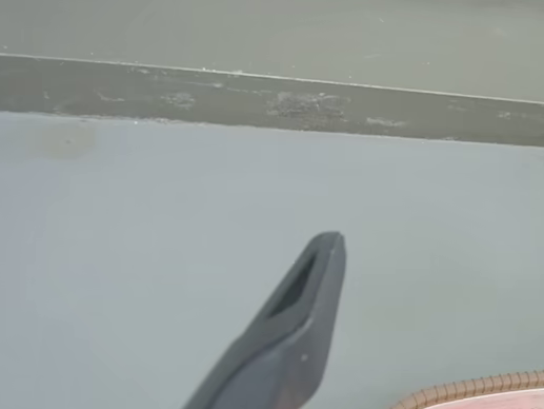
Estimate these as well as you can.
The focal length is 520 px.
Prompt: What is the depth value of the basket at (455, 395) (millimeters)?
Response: About 290 millimeters.

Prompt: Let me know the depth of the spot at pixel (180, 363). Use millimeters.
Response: About 456 millimeters.

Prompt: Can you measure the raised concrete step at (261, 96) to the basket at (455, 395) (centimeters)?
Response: About 38.6 centimeters.

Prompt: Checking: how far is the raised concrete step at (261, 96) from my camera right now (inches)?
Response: About 22.7 inches.

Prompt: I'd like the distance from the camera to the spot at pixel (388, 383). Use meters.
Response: About 0.432 meters.

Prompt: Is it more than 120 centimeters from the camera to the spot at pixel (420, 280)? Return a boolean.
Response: False

